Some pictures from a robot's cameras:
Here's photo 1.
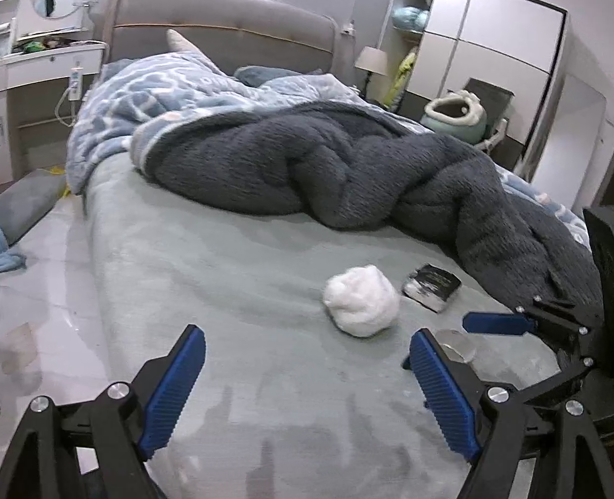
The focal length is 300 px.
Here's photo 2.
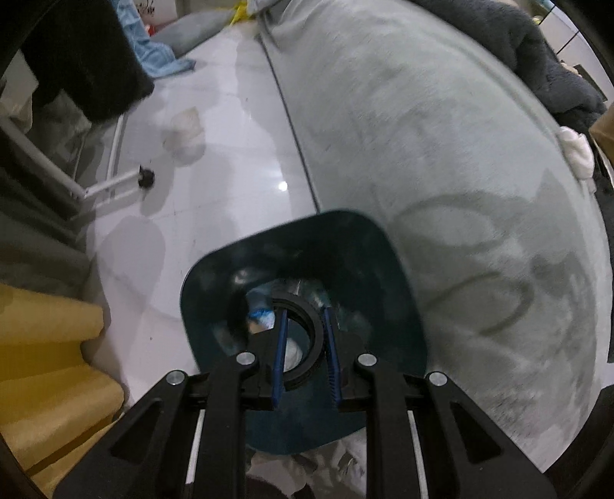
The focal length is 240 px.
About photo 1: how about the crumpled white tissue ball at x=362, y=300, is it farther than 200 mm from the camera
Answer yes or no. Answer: yes
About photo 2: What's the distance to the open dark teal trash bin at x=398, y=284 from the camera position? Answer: 243 mm or so.
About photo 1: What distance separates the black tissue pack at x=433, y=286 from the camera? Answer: I'd say 321 mm.
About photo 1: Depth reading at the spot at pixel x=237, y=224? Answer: Maybe 374 mm.
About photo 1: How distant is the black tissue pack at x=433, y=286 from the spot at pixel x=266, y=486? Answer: Best guess: 264 mm.
